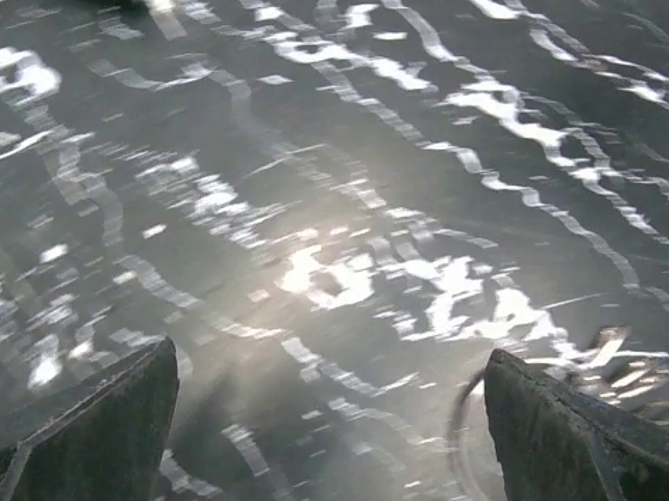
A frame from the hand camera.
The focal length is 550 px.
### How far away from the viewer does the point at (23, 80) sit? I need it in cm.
28.3cm

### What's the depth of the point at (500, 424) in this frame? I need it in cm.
12.9cm

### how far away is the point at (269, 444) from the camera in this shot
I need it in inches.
10.1in

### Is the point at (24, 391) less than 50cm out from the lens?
Yes

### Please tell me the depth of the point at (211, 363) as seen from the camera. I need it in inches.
10.3in

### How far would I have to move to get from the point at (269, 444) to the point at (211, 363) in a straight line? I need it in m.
0.047m

